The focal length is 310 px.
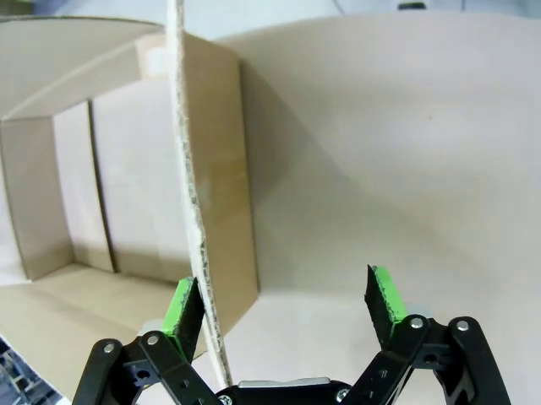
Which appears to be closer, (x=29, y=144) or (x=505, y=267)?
(x=505, y=267)

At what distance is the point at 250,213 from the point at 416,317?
0.723 feet

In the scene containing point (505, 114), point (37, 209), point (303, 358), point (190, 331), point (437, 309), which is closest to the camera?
point (190, 331)

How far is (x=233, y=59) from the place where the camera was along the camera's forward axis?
26.2 centimetres

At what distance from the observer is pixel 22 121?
0.338 m

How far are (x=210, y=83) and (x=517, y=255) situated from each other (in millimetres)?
301

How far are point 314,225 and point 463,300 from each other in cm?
16.0

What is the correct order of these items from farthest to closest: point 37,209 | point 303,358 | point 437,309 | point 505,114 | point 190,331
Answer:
point 37,209 > point 303,358 > point 437,309 > point 505,114 > point 190,331

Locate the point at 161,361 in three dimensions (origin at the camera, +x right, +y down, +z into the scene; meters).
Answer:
(-0.034, 0.048, 0.084)

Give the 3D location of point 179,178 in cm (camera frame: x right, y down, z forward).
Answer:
(-9.8, -3.3, 31.8)

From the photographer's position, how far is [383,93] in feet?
0.757

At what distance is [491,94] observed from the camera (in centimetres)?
19.3

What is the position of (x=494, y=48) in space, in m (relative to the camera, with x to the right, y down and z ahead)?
(0.186, -0.134, 0.181)

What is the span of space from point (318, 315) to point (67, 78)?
35.8 cm

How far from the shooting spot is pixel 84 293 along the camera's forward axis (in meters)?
0.316

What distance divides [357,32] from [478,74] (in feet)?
0.361

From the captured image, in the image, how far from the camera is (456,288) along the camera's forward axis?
23.7 centimetres

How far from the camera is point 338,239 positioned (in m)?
0.272

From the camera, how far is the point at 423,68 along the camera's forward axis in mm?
212

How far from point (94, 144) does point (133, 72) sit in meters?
0.137

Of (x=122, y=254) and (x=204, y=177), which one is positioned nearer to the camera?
(x=204, y=177)

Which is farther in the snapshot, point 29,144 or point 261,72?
point 29,144

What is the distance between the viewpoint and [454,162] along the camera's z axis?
219mm
